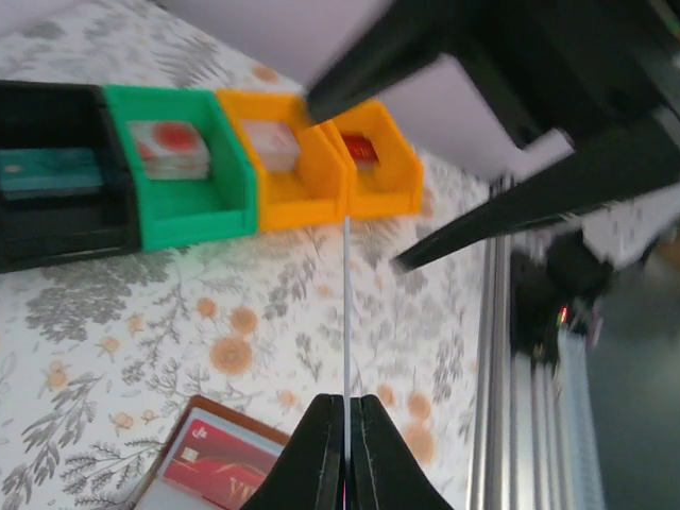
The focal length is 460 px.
distance from camera to pixel (324, 81) (cm): 14.0
the red credit card at (209, 472) z distance from camera (cm): 35.6
sensor-to-pixel (216, 305) distance (cm): 46.1
d(pixel (440, 472), the red credit card at (209, 472)) (cm): 22.4
depth to pixel (22, 330) (cm): 37.5
